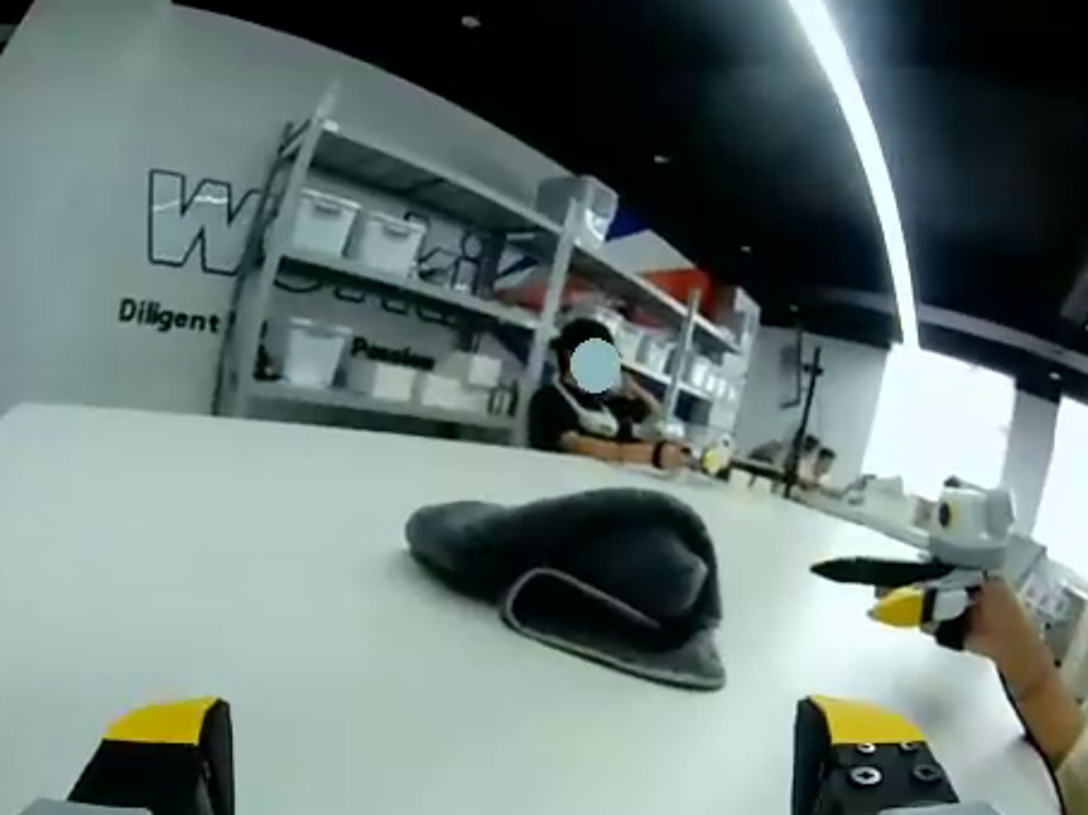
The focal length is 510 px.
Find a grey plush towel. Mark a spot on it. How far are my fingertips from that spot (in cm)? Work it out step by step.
Where the fingertips would meet: at (499, 680), depth ≈ 12.4 cm
Grey plush towel: at (605, 574), depth ≈ 35.4 cm
Forward = object depth - fingertip depth = 35.4 - 12.4 = 23.0 cm
Right of the fingertips ≈ 7.1 cm
Down from the fingertips ≈ 1.3 cm
Distance = √(forward² + right² + down²) = √(23.0² + 7.1² + 1.3²) = 24.1 cm
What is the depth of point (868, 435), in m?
5.319
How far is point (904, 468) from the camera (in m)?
4.946
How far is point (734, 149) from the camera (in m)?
2.652
